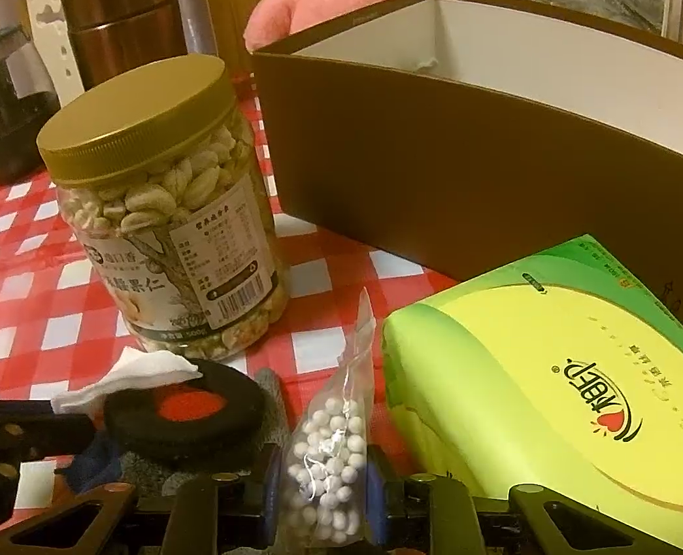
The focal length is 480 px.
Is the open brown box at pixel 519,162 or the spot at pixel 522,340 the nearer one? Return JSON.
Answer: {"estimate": "spot at pixel 522,340"}
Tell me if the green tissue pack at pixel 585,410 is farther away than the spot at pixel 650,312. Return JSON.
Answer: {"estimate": false}
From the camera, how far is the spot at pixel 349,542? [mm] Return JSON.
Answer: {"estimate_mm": 110}
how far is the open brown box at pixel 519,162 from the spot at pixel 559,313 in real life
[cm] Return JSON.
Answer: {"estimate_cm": 8.5}
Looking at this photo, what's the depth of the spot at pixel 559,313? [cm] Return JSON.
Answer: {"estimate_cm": 14.8}
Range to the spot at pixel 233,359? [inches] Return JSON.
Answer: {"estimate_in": 9.9}
